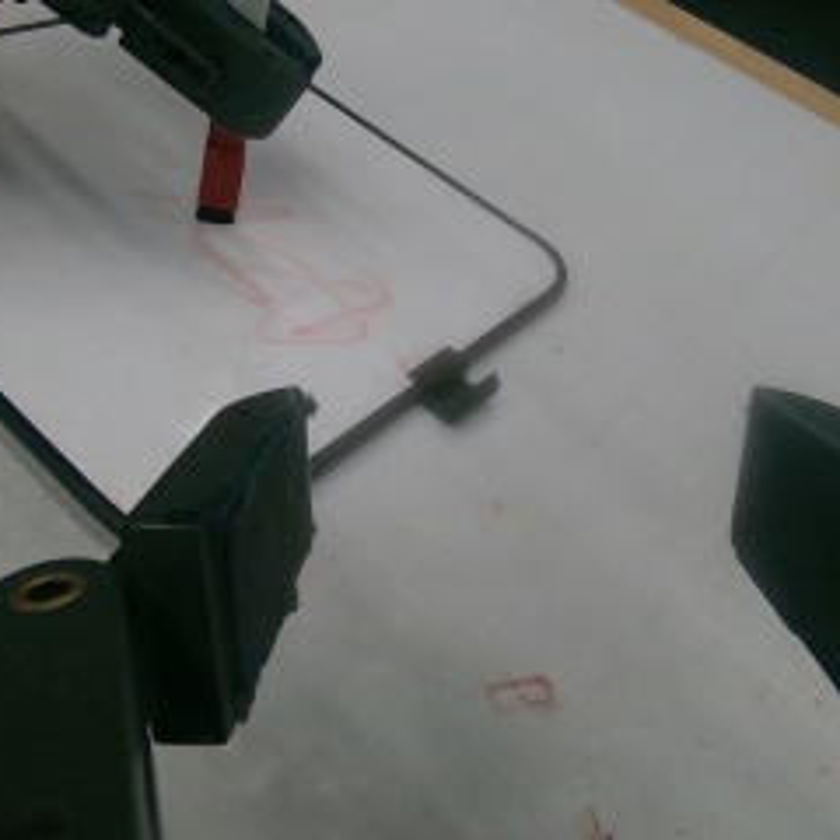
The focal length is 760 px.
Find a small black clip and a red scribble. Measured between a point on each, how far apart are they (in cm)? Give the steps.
Small black clip: pixel (453, 393), depth ~ 20.1 cm
Red scribble: pixel (320, 299), depth ~ 21.4 cm
Difference across the image ~ 4.6 cm
Depth difference = 21.4 - 20.1 = 1.3 cm
Straight-line distance = sqrt(difference across the image**2 + depth difference**2) = sqrt(4.6**2 + 1.3**2) = 4.8 cm
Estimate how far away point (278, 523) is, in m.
0.09
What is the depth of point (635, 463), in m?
0.21
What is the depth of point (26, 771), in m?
0.05
